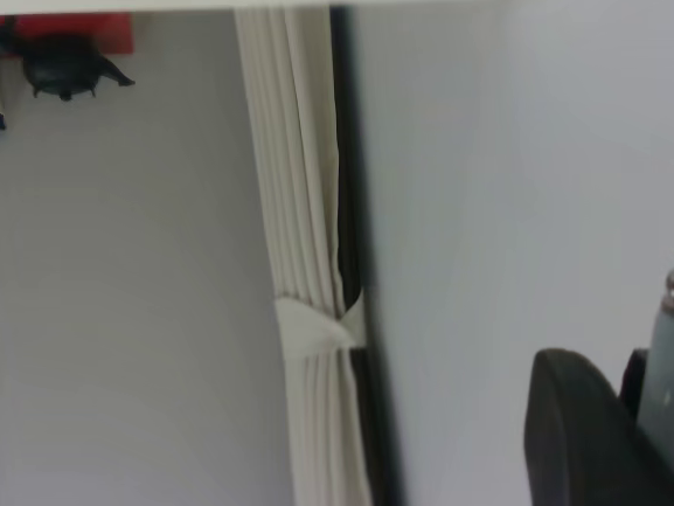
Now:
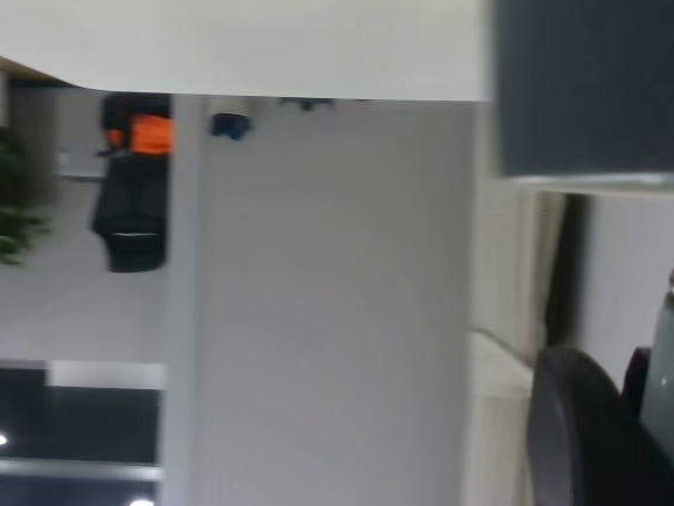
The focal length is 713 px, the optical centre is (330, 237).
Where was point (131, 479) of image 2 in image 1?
out of view
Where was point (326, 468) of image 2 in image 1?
[144, 480]
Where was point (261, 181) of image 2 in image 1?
[25, 185]
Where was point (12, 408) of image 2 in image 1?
out of view
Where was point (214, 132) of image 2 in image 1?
out of view
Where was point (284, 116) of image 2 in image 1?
[42, 112]
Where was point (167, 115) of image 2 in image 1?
out of view
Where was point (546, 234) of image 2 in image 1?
[329, 189]
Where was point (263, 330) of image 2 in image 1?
[51, 346]
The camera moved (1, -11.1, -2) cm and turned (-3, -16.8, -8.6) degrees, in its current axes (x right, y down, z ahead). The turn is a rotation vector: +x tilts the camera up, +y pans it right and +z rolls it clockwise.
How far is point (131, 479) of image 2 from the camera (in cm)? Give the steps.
In image 1: out of view, so can't triangulate
Depth by eye ≈ 503.2 cm
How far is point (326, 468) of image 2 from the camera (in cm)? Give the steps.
In image 1: (144, 480)
Lens distortion: small
Corrected for the turn = (144, 480) rotated by (3, 16.8, 8.6) degrees = (328, 417)
Parallax in y = 417 - 468 = -51 px
Pixels from centre = 417 - 237 = 180 px
Depth = (focal length * move down - pixels from centre * move ahead) / parallax = (713 * (-11.1) - 180 * (-2)) / (-51) = (-7914.3 - (-360)) / (-51) = -7554.3 / (-51) = 148.1 cm
